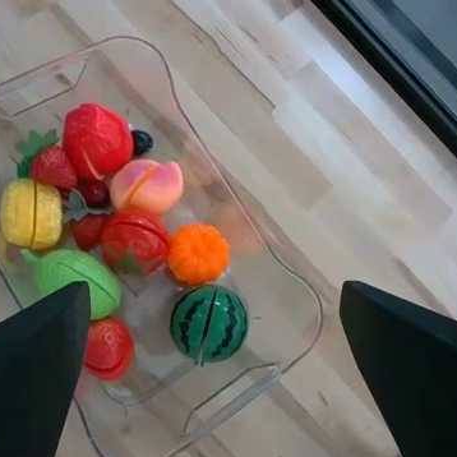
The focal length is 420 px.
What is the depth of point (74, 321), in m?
0.091
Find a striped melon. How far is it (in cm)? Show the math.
Position in the image: (209, 323)
Endpoints: (170, 333), (247, 315)
Size in pixels = √((247 - 170)² + (333 - 315)²) = 79 px
Physical size ≈ 6.0 cm
Distance from the camera = focal length · physical size / size in pixels = 420 · 6.0 / 79 = 31.9 cm
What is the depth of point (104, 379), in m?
0.308
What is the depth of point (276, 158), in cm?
41.4
